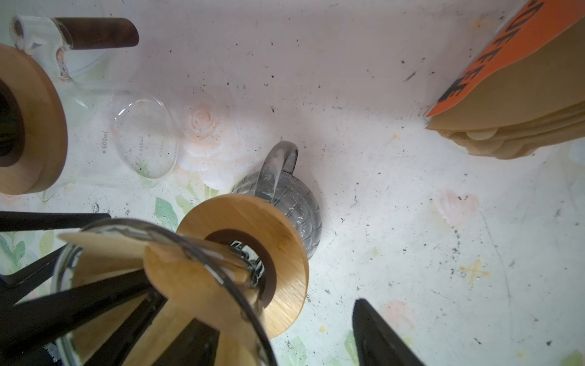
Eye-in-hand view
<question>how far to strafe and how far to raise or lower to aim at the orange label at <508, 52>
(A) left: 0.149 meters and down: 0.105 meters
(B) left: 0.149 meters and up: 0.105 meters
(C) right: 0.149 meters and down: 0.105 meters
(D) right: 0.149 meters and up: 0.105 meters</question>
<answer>D</answer>
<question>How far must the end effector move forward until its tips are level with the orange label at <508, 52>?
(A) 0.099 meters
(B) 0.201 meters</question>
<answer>A</answer>
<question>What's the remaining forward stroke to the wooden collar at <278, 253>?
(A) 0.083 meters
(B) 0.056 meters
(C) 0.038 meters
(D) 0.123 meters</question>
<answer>C</answer>
